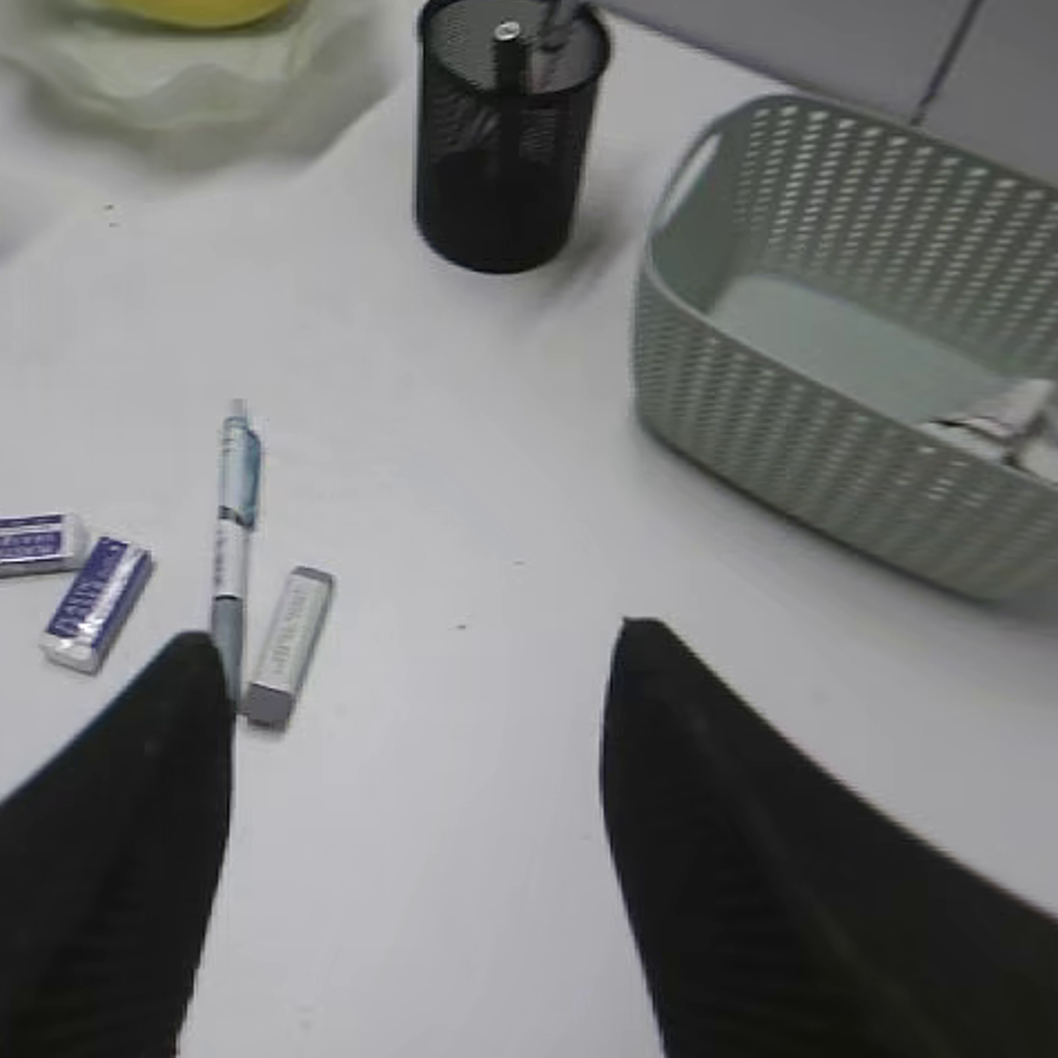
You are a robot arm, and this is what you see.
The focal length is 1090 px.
In reality, the blue-and-white eraser at (105, 589) is 0.022 meters wide.
The estimated length of the blue-and-white eraser at (105, 589) is 0.048 meters.
Ranking the basket and the blue-and-white eraser at (105, 589) by depth, the farther comes out as the basket.
